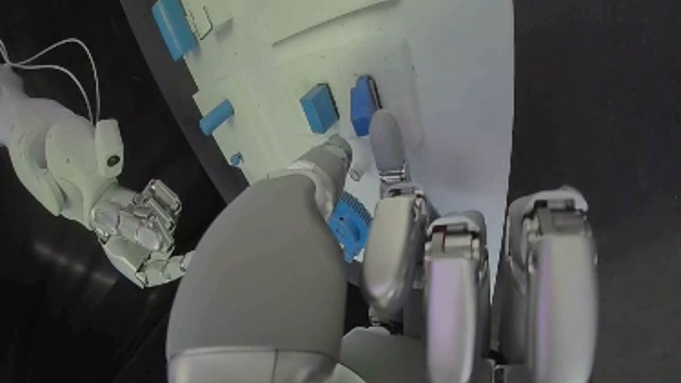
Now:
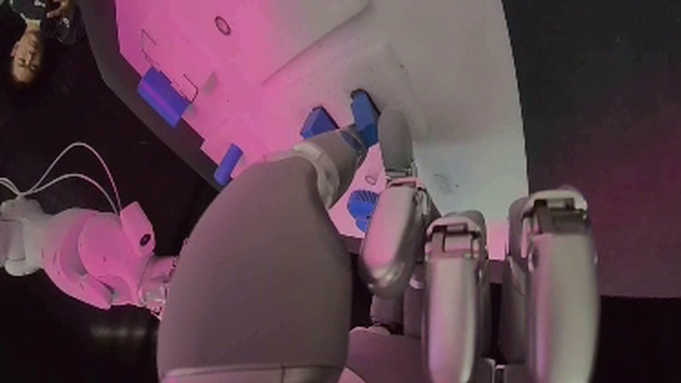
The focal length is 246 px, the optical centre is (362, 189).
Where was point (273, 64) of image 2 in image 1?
[293, 26]
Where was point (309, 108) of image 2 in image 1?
[314, 82]
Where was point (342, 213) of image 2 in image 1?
hidden
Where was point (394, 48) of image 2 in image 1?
[410, 48]
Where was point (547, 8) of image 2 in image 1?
[552, 56]
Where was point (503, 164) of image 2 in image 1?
[484, 199]
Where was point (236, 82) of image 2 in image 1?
[250, 36]
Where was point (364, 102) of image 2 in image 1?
[367, 91]
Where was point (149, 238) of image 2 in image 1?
[118, 161]
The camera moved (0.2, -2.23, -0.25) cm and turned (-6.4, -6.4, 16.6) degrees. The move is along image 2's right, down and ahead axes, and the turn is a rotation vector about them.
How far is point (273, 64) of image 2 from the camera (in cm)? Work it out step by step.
In image 1: (293, 26)
Lens distortion: too large to triangulate
Estimated depth ≈ 13.6 cm
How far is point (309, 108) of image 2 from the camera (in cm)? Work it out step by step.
In image 1: (314, 82)
Lens distortion: too large to triangulate
Estimated depth ≈ 15.6 cm
